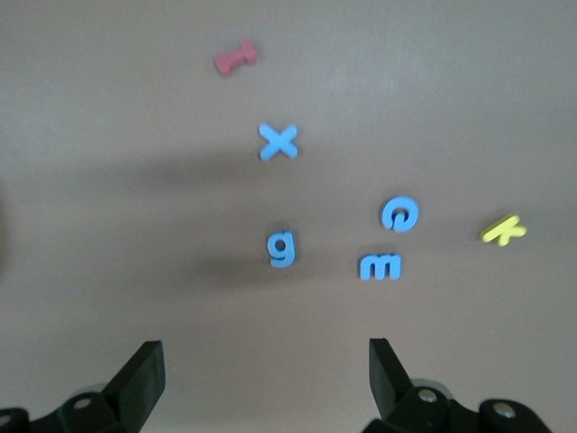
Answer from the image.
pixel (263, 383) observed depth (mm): 364
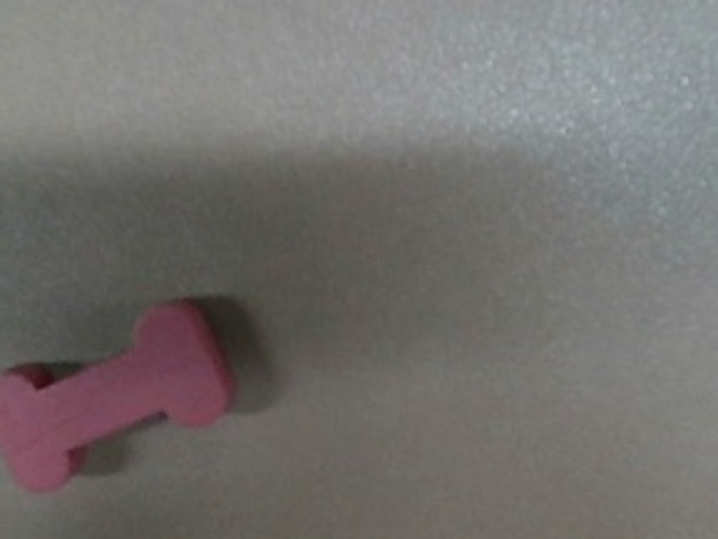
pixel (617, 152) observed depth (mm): 127
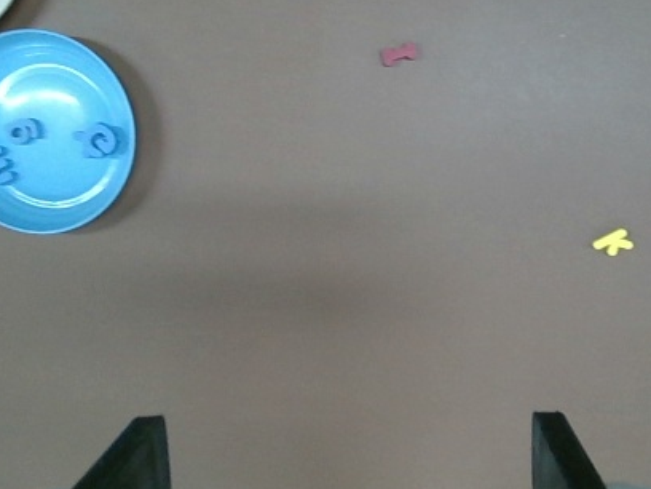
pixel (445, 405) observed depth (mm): 636
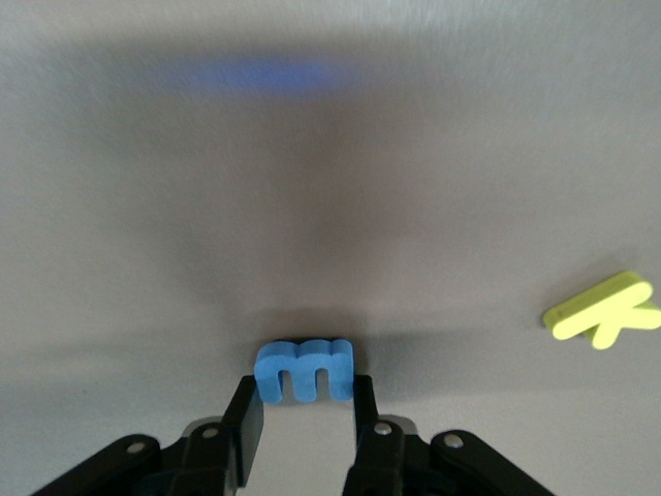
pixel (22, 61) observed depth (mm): 105
